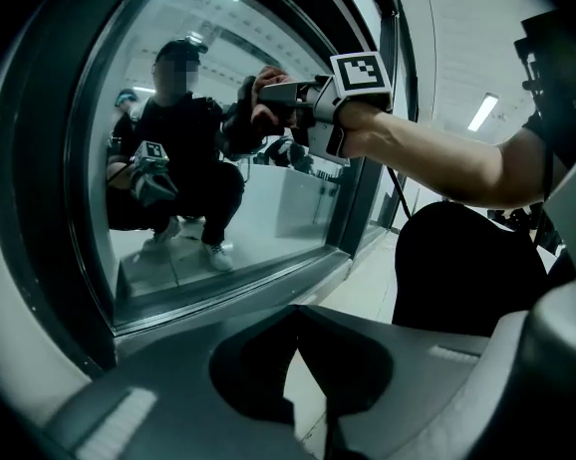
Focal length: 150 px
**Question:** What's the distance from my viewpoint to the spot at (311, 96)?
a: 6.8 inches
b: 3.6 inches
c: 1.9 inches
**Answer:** a

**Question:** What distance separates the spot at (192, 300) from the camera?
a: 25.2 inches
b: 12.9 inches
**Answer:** b

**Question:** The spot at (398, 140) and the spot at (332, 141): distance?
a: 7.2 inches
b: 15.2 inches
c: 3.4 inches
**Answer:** c

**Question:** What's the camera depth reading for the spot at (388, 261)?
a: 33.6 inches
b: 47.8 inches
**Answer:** b

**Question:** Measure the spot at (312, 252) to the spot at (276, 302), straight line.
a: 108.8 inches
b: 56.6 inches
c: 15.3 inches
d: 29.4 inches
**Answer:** c

